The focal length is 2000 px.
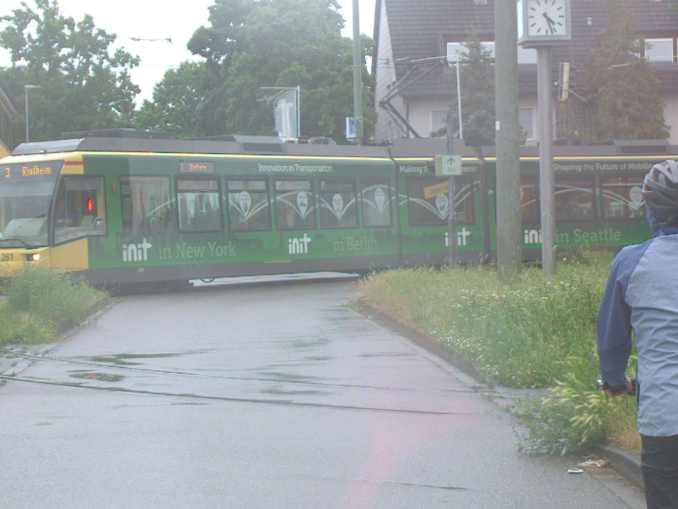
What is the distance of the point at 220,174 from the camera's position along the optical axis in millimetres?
43916

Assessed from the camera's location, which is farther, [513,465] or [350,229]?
[350,229]

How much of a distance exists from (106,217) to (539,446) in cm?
2989

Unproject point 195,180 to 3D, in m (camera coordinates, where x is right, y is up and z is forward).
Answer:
(-3.10, 1.59, 43.21)

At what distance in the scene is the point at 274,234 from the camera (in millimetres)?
45467

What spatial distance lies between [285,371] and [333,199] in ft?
92.1

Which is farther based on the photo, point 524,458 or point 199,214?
point 199,214

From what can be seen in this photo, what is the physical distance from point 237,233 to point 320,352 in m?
22.4

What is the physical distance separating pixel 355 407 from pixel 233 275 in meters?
29.0

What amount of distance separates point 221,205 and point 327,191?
408cm

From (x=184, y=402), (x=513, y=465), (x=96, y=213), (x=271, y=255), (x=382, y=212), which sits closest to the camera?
(x=513, y=465)

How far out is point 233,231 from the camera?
4421cm

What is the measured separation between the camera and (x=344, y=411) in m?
15.1

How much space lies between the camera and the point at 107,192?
42464 mm

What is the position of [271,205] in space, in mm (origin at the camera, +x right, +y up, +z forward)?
(-1536, 1101, 45382)

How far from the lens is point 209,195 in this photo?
143ft

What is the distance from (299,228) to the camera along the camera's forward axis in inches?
1823

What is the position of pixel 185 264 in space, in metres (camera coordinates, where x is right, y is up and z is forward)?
(-3.29, -0.22, 42.94)

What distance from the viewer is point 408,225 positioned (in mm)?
49826

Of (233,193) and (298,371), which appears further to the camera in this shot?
(233,193)

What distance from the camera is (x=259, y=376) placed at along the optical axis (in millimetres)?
18751

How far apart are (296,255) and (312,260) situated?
773mm

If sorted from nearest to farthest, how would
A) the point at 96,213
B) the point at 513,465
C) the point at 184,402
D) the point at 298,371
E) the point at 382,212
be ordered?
the point at 513,465 → the point at 184,402 → the point at 298,371 → the point at 96,213 → the point at 382,212
